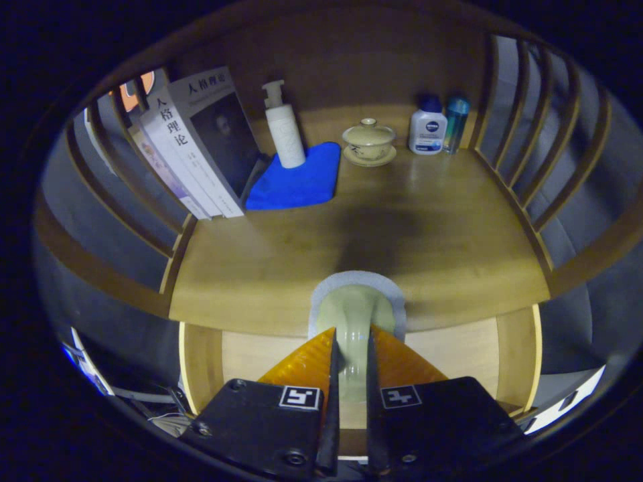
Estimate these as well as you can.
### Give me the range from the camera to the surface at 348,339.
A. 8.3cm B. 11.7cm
B

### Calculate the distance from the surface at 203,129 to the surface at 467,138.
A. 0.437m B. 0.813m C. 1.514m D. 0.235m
A

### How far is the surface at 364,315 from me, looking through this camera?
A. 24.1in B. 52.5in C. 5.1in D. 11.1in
C

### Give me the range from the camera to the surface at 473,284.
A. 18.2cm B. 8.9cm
A

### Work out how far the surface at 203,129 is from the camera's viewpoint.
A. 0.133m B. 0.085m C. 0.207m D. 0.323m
C

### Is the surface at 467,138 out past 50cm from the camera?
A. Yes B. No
B

